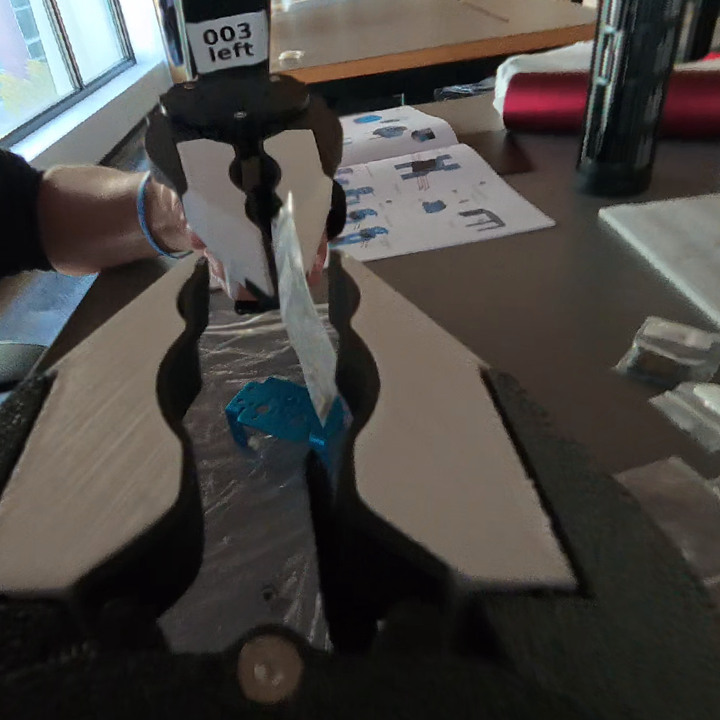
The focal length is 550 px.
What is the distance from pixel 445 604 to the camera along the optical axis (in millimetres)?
68

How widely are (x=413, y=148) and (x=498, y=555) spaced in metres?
0.602

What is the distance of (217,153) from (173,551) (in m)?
0.199

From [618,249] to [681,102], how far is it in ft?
0.747

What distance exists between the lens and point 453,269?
41.7 cm

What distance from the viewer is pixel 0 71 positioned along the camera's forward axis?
258.9 centimetres

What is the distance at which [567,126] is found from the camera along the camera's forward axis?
60.2 centimetres

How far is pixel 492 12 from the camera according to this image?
1.297 meters

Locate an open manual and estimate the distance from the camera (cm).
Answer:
(424, 189), 53.2 cm

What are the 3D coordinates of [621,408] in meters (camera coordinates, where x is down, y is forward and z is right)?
(0.021, 0.300, 0.124)

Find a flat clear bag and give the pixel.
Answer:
(238, 497)

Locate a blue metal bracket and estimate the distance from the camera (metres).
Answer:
(270,415), 0.274 metres

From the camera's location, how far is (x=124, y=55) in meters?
4.256

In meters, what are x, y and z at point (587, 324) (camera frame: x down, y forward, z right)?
(-0.024, 0.356, 0.130)

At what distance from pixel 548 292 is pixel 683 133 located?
0.304 metres

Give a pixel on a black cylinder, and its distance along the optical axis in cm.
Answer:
(631, 68), 43.0 cm

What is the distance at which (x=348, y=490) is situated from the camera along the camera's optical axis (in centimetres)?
7.6

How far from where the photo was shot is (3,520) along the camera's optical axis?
0.065 meters

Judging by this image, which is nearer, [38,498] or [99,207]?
[38,498]
